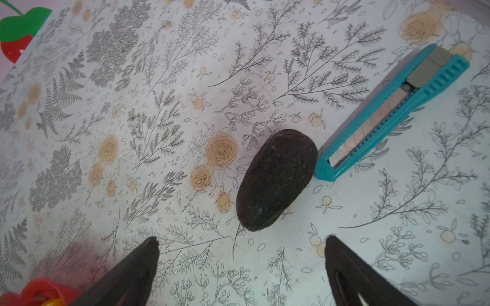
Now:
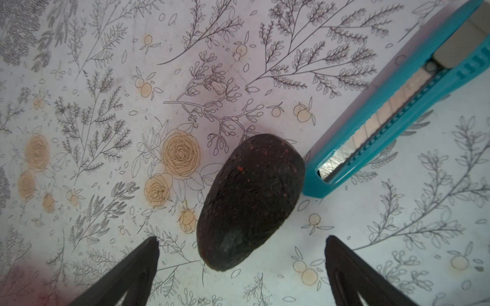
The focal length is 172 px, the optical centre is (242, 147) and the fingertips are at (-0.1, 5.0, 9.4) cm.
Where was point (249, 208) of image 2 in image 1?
[279, 174]
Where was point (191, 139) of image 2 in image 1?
[230, 139]
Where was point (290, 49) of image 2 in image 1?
[306, 76]
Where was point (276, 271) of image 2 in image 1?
[295, 245]
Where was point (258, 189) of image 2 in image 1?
[285, 160]
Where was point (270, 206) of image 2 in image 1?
[294, 173]
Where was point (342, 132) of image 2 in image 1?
[345, 132]
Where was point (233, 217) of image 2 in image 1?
[267, 181]
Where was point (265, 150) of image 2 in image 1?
[290, 136]
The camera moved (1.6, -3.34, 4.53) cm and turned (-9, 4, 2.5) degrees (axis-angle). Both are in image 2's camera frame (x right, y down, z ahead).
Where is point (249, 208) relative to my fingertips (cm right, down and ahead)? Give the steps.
In image 1: (279, 174)
Lens distortion: small
Corrected for the turn = (279, 174) rotated by (9, -4, -2.5) degrees = (267, 145)
Shift in y = 145 - 208 = -63 px
Pixels from centre = 145 - 147 = -2 px
Depth = (focal length * move down - pixels from centre * move ahead) / shift = (172 * (-3.34) - (-2) * 4.53) / (-63) = (-574.48 - (-9.06)) / (-63) = -565.42 / (-63) = 9.0 cm
Right of the camera ~ 0.4 cm
Down from the camera ~ 3.0 cm
From the fingertips = (right, down, depth) - fingertips = (0.4, 3.0, 9.0) - (-0.1, 5.0, 9.4) = (0.5, -2.0, -0.4) cm
Between the fingers? no
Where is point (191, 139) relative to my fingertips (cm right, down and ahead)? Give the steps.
In image 1: (230, 139)
Lens distortion: small
Corrected for the turn = (230, 139) rotated by (9, -4, -2.5) degrees = (217, 112)
Shift in y = 112 - 139 = -27 px
Pixels from centre = 112 - 147 = -35 px
Depth = (focal length * move down - pixels from centre * move ahead) / shift = (172 * (-3.34) - (-35) * 4.53) / (-27) = (-574.48 - (-158.55)) / (-27) = -415.93 / (-27) = 15.4 cm
Right of the camera = (x - centre x) * depth / focal length = (191 - 242) * 15.4 / 172 = -4.6 cm
Down from the camera = (y - centre y) * depth / focal length = (139 - 147) * 15.4 / 172 = -0.7 cm
From the fingertips = (right, down, depth) - fingertips = (-4.6, -0.7, 15.4) - (-0.1, 5.0, 9.4) = (-4.5, -5.7, 6.0) cm
Between the fingers? no
